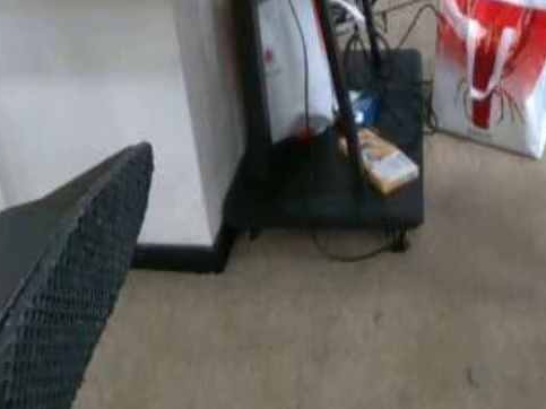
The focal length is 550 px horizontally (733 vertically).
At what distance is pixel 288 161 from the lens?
4.081 feet

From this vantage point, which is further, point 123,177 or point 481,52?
point 481,52

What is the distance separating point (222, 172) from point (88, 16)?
352mm

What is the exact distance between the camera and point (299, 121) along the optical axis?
121.2 cm

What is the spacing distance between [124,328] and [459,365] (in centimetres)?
61.1

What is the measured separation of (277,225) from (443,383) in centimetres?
41.4

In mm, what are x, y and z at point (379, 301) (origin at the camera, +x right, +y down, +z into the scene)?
(201, 135, 1022)

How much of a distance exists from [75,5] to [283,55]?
0.41 meters

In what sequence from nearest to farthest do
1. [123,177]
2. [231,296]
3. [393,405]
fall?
[123,177]
[393,405]
[231,296]

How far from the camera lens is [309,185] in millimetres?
1176

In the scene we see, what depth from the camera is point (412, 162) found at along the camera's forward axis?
46.13 inches

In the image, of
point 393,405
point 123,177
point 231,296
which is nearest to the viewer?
point 123,177

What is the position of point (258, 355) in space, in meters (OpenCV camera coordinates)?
(-0.021, 0.196, 0.983)

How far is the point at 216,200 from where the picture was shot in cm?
114.2

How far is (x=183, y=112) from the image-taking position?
1007 mm

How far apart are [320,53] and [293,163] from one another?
0.20 meters

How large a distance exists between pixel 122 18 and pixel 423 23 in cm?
124.9

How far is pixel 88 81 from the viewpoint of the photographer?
1023 millimetres

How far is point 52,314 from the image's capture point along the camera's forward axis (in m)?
0.08

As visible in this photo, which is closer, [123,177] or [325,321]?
[123,177]

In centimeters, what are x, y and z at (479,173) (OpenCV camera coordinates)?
(48.9, -5.3, 124.7)

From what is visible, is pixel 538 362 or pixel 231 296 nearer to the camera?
pixel 538 362

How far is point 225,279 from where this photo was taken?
113.0 cm
